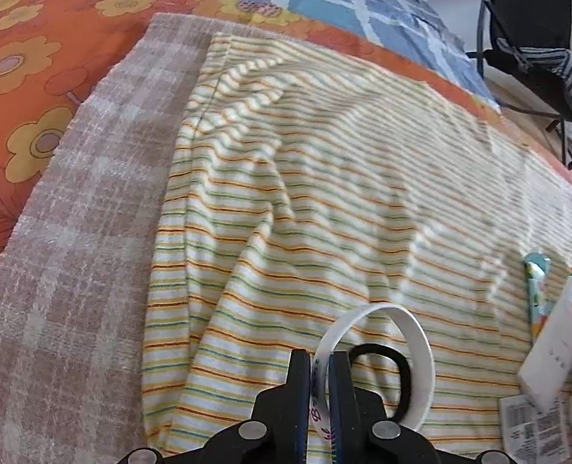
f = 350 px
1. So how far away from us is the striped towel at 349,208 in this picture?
That's 208 mm.
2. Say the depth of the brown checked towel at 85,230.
Roughly 157 mm.
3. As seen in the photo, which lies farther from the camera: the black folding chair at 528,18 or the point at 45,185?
The black folding chair at 528,18 is the farther one.
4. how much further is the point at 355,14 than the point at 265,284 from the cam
About 368 mm further away.
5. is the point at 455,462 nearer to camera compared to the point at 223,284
Yes.
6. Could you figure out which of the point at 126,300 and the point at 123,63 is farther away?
The point at 123,63 is more distant.
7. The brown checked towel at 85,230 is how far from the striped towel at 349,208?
Best guess: 147 mm.
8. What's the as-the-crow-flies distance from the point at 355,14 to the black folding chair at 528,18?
Estimated: 1059 mm.
